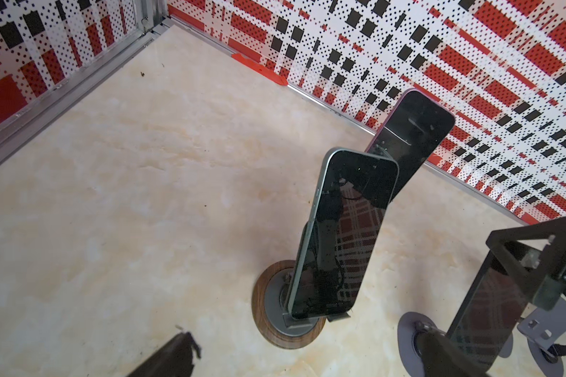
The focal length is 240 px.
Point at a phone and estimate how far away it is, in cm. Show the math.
Pixel: (358, 176)
Edge pixels: (319, 316), (365, 152)
Size in the image = √((365 − 319)² + (316 − 152)²) = 170 px
Actual size ≈ 14.5 cm
Depth = focal length × actual size ÷ size in the image = 240 × 14.5 ÷ 170 = 20.5 cm
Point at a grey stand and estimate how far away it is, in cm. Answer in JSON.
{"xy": [272, 309], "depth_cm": 27.0}
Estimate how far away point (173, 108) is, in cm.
34.6
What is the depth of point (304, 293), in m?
0.213
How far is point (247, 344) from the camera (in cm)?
25.4
